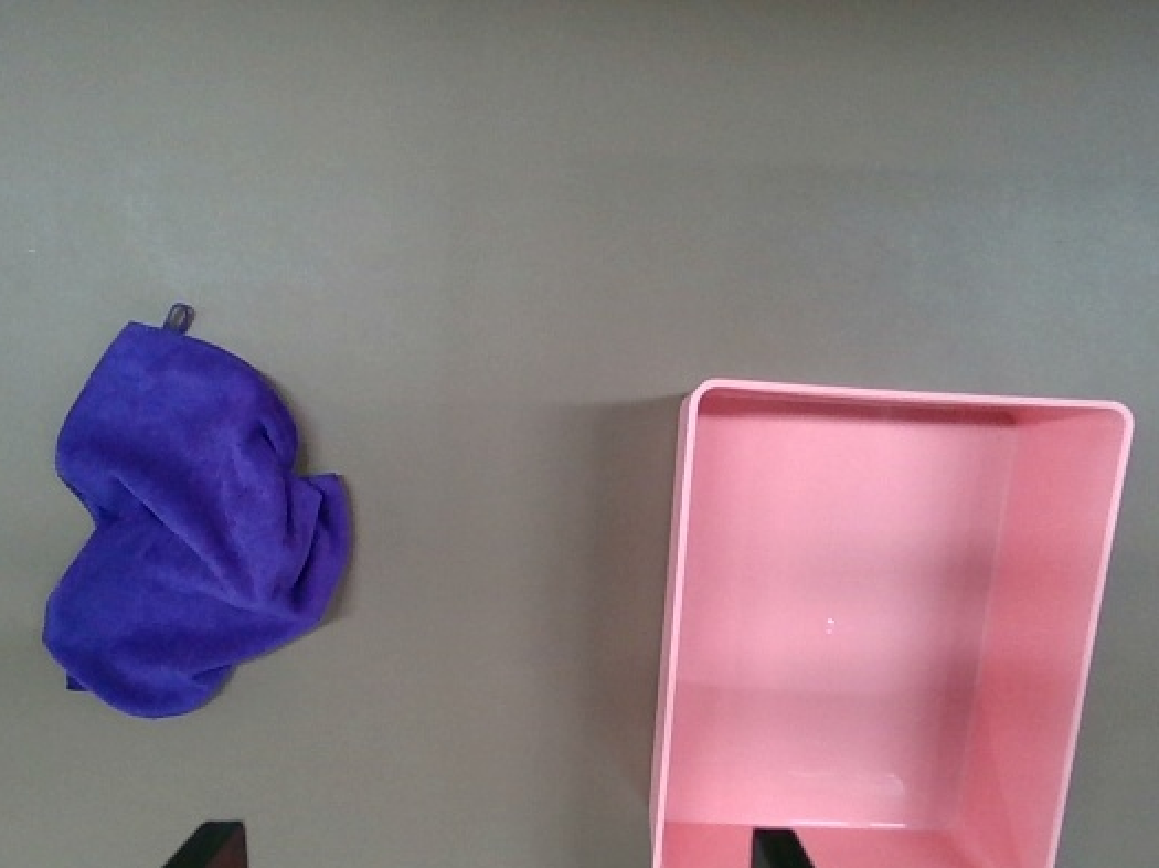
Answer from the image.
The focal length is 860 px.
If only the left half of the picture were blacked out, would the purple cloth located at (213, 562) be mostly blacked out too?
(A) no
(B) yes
B
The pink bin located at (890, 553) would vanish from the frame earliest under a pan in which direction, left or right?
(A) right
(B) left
B
